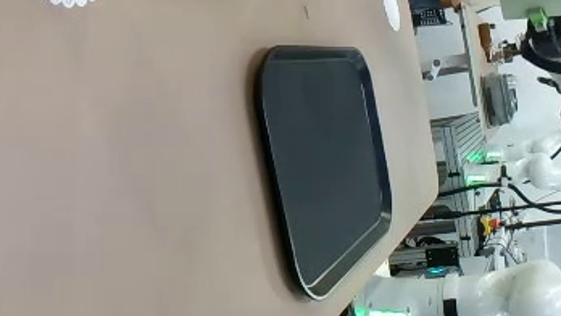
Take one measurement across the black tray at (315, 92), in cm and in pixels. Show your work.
Real size ≈ 28.1 cm
Edge pixels: (305, 47), (346, 272)
Apparent size = √((346 − 305)² + (272 − 47)²) = 229 px
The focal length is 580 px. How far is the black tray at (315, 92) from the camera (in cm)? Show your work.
Depth = focal length × real size / apparent size = 580 × 28.1 / 229 = 71.2 cm
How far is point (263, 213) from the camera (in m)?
0.552
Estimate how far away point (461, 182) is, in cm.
259.5
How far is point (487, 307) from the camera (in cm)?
101.0
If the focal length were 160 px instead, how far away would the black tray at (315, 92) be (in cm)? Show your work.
Depth = focal length × real size / apparent size = 160 × 28.1 / 229 = 19.6 cm
